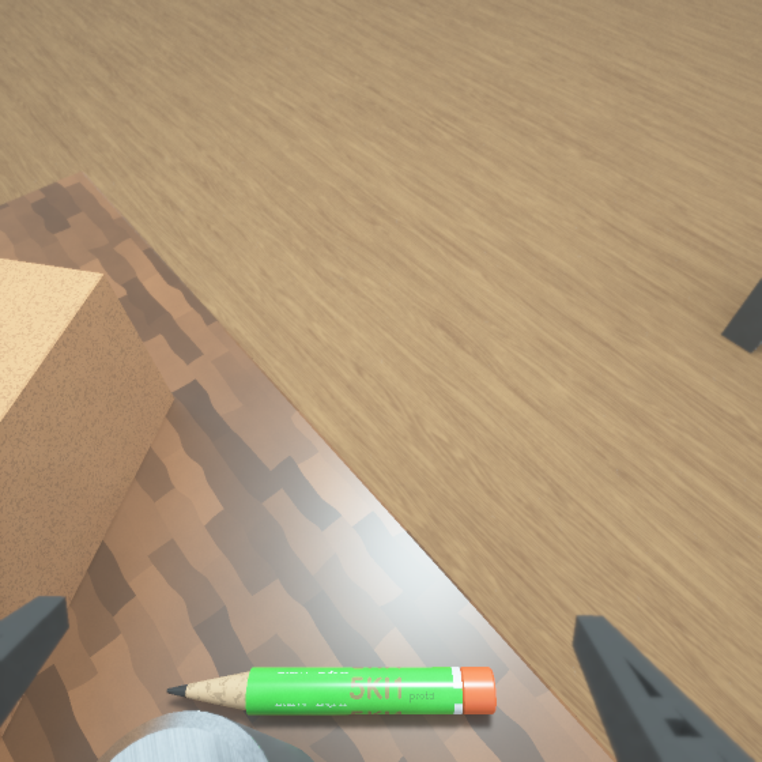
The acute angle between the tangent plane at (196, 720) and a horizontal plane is 45°.
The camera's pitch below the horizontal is 55°.
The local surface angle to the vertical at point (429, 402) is 90°.
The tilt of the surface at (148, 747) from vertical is 90°.
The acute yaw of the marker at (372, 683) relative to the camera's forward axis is 88°.
